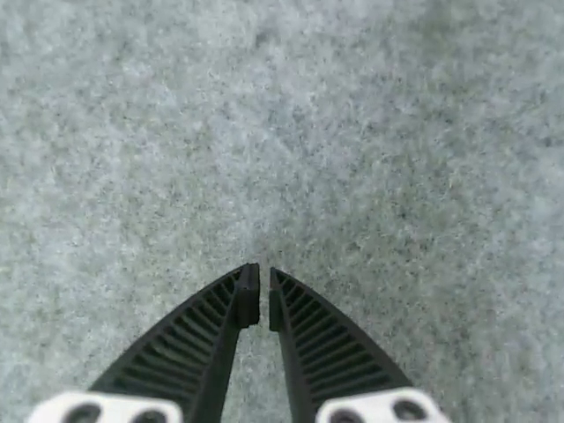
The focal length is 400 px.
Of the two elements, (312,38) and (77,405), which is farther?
(312,38)

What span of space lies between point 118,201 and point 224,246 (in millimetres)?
41

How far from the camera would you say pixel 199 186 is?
0.143 metres

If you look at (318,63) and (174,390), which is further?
(318,63)

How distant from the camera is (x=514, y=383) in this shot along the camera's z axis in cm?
13.4

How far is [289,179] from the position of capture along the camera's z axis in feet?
0.467

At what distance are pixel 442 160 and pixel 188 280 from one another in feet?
0.327

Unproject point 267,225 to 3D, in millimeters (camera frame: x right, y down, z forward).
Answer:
(-8, 5, 141)

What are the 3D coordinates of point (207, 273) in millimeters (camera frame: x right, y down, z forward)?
(-29, 22, 139)

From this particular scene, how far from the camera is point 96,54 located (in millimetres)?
148

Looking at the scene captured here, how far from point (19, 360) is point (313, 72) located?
145 millimetres

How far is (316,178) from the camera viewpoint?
142 millimetres

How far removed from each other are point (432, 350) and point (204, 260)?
84 mm

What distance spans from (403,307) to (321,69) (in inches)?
3.55

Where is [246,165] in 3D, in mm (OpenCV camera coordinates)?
(-16, -17, 143)

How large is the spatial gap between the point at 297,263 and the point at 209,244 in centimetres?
3.2

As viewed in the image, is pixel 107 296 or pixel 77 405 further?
pixel 107 296

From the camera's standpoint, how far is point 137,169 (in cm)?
14.4

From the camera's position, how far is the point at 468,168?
0.142m

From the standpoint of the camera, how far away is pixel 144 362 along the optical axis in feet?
0.286

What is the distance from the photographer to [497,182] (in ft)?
0.463
